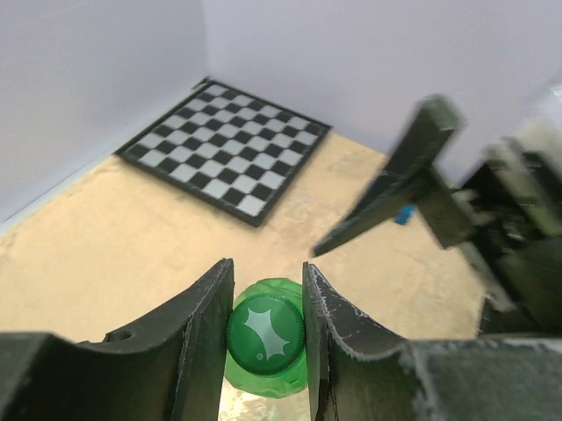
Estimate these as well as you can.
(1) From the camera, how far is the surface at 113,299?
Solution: 48.0 cm
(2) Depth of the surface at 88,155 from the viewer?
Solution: 64.5 cm
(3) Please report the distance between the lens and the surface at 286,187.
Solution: 62.2 cm
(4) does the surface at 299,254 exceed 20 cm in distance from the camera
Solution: yes
